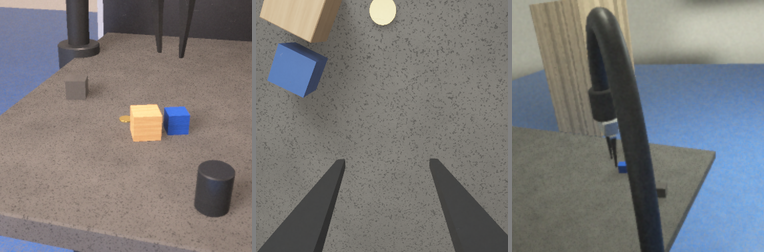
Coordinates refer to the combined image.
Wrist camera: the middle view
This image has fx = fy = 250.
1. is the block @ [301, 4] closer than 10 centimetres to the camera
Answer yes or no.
no
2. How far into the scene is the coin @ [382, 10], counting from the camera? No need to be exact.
~18 centimetres
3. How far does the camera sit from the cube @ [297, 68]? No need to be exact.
~17 centimetres
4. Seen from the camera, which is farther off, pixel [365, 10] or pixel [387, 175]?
pixel [387, 175]
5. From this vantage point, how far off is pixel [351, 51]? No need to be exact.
~19 centimetres
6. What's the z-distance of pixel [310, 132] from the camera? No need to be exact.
~22 centimetres
